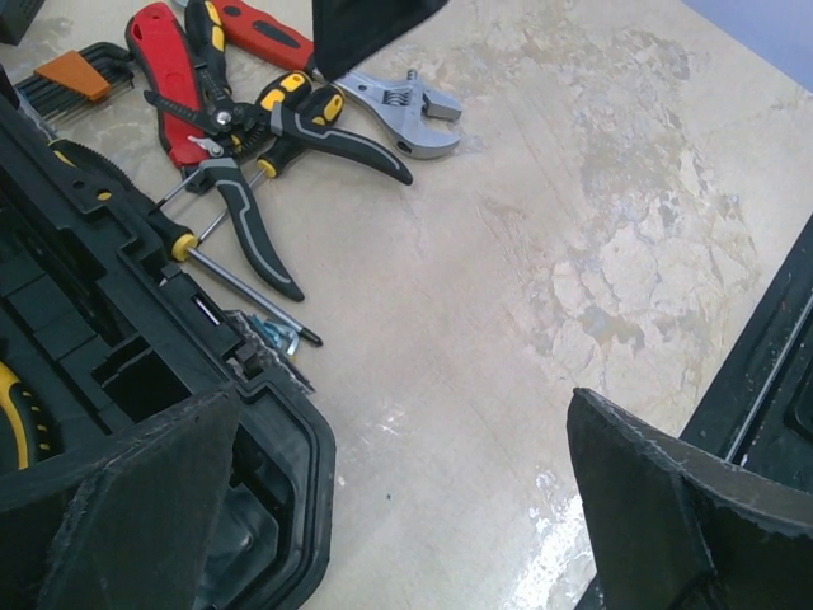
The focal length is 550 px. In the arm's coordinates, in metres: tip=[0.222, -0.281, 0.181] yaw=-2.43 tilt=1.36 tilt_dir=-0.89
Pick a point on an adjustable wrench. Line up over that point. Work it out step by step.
Adjustable wrench: pixel (399, 102)
Where the gripper would land: (361, 506)
Gap right in the picture: about 0.008 m
Gap up in the picture: about 0.286 m
Picture right, in the arm's axes = (cos(yaw), sin(yaw)) = (cos(-2.43), sin(-2.43)) = (-0.757, -0.653)
Picture up, in the arm's axes = (-sin(yaw), cos(yaw)) = (0.653, -0.757)
Move = gap right * picture right + gap up * picture up = 0.008 * (-0.757, -0.653) + 0.286 * (0.653, -0.757) = (0.181, -0.222) m
Target = tip + move = (0.222, -0.281) + (0.181, -0.222) = (0.403, -0.503) m
Length of the move = sqrt(0.181^2 + (-0.222)^2) = 0.286 m
Lined up before moving (within 0.02 m)? 0.286 >= 0.02, so no
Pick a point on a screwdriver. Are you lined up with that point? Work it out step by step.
Screwdriver: pixel (322, 107)
Where the gripper would land: (361, 506)
Gap right in the picture: about -0.047 m
Gap up in the picture: about 0.260 m
Picture right, in the arm's axes = (cos(yaw), sin(yaw)) = (cos(-2.43), sin(-2.43)) = (-0.757, -0.653)
Picture up, in the arm's axes = (-sin(yaw), cos(yaw)) = (0.653, -0.757)
Move = gap right * picture right + gap up * picture up = -0.047 * (-0.757, -0.653) + 0.260 * (0.653, -0.757) = (0.205, -0.166) m
Target = tip + move = (0.222, -0.281) + (0.205, -0.166) = (0.427, -0.447) m
Length of the move = sqrt(0.205^2 + (-0.166)^2) = 0.264 m
Lined up (within 0.02 m)? 0.264 >= 0.02, so no
